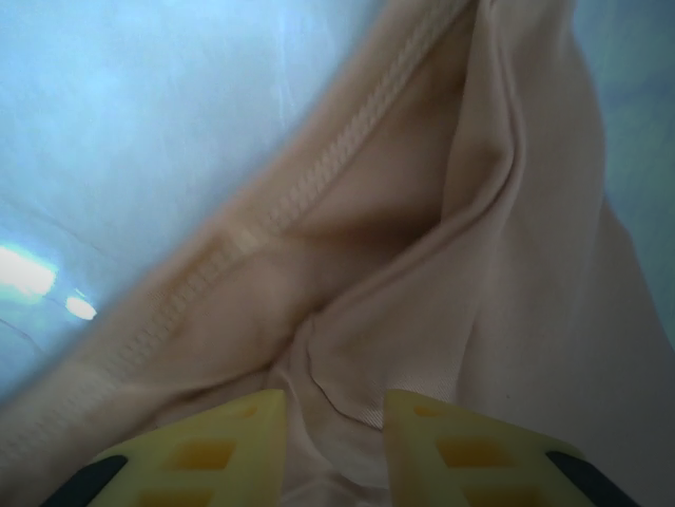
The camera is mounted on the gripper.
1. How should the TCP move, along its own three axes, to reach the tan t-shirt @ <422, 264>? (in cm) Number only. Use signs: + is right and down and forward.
+2.0, -2.9, +1.6
